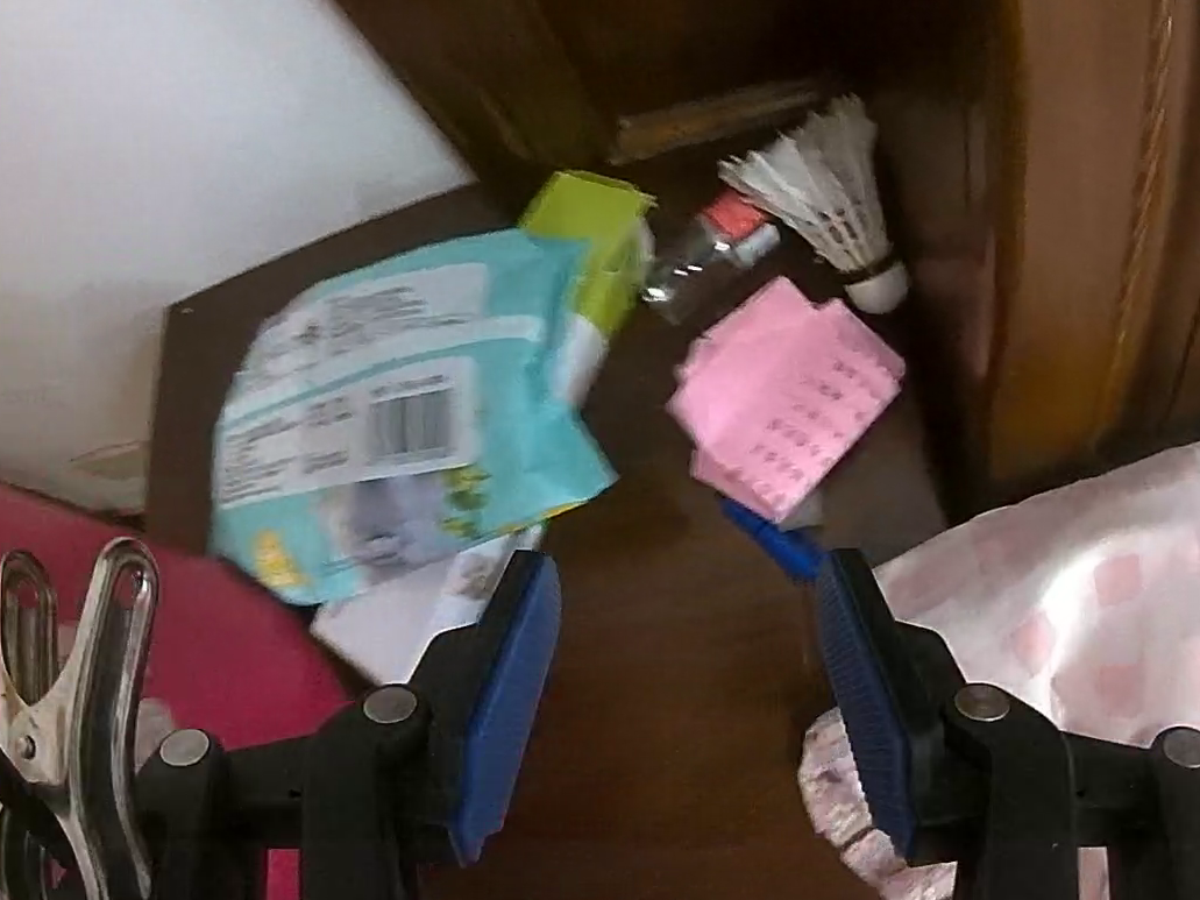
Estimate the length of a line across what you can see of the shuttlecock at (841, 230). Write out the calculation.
Physical span ≈ 8.2 cm
Opposite edges: (787, 133), (887, 311)
Span in the image = sqrt((887 - 787)^2 + (311 - 133)^2) = 204 px
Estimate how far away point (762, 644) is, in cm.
26.9
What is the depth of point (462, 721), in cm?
7.4
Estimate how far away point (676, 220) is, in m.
0.321
